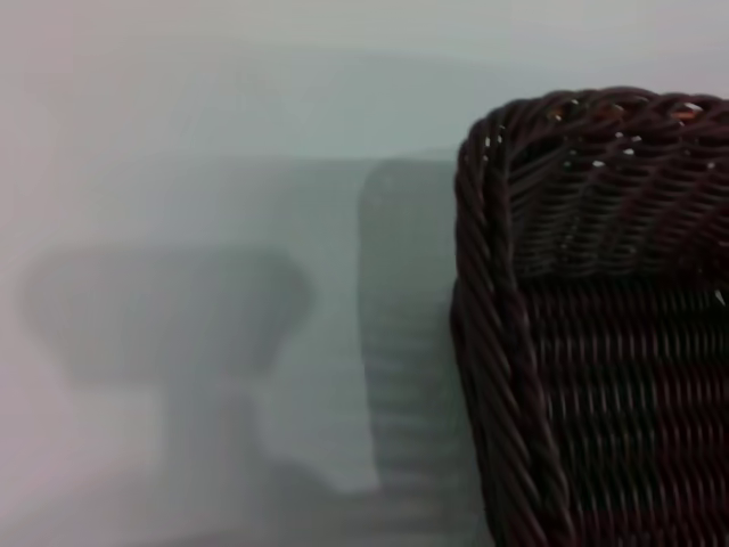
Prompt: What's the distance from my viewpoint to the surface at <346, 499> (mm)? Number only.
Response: 281

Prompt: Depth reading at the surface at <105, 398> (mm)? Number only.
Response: 272

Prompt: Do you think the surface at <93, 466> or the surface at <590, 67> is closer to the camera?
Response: surface at <93, 466>

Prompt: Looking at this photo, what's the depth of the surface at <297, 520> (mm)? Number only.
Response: 274

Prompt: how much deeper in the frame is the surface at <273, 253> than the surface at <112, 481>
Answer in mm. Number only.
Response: 50

